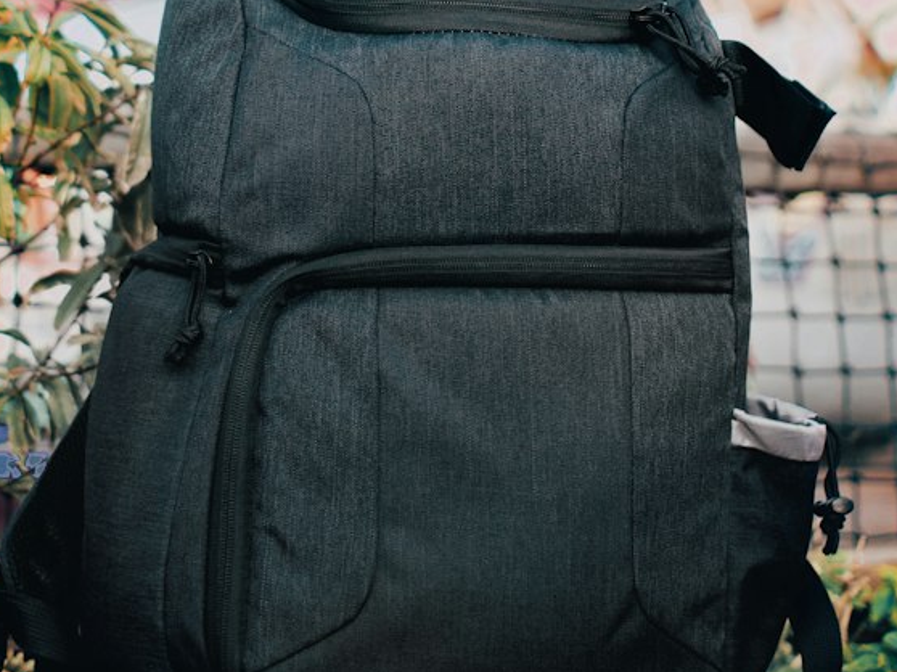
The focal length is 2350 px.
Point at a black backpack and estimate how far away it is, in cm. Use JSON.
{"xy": [438, 375], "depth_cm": 114.2}
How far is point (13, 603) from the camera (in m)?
1.19
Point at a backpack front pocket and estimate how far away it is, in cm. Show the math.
Position in the image: (475, 492)
Opposite edges: (211, 647), (730, 348)
Size in the image = √((730 − 211)² + (647 − 348)²) = 599 px
Actual size ≈ 29.1 cm
Distance = focal length × actual size ÷ size in the image = 2350 × 29.1 ÷ 599 = 114.2 cm
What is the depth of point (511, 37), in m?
1.17
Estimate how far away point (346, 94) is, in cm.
115.5
